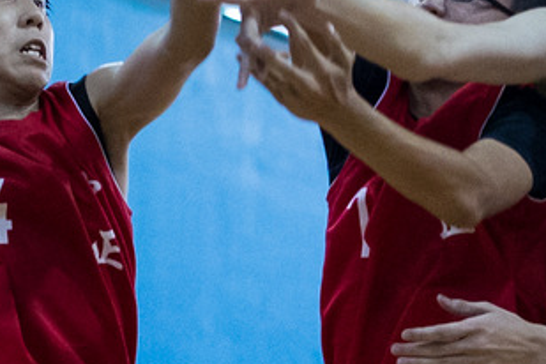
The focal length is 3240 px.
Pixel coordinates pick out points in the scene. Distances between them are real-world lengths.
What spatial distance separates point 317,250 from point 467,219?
11.3 m

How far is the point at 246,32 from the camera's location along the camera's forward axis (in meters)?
5.01

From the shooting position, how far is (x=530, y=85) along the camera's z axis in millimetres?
6299

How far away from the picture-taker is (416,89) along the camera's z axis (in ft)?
21.4

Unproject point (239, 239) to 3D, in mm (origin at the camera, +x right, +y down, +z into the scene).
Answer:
(-163, 280, 15821)

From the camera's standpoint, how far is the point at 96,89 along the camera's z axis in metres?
6.97

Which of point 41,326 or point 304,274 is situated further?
point 304,274

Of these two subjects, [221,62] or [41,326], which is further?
[221,62]

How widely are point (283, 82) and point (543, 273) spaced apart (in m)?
1.35

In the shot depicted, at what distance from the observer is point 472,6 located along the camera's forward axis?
6487 millimetres

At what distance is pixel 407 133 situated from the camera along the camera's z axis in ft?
17.5

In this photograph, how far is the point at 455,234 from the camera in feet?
20.2

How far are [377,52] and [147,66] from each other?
4.74ft

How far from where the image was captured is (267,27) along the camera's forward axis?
5304 millimetres

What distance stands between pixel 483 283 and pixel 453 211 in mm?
666

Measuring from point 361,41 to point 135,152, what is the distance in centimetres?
918

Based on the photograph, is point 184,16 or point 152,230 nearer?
point 184,16

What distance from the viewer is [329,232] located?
647cm

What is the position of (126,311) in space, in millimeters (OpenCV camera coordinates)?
(-304, 270, 6754)

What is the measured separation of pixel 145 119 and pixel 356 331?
3.26ft

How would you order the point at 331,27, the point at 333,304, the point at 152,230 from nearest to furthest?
the point at 331,27
the point at 333,304
the point at 152,230

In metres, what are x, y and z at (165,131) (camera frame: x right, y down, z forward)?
(-0.50, -0.23, 14.99)

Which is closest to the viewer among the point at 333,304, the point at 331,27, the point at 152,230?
the point at 331,27
